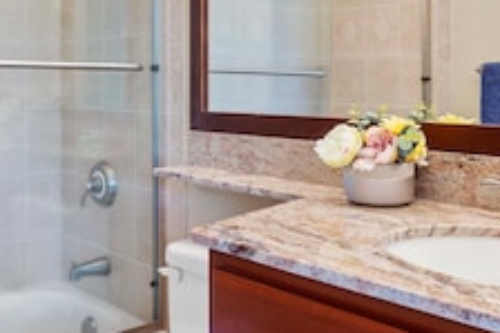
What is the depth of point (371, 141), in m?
1.202
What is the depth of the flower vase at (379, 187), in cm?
118.9
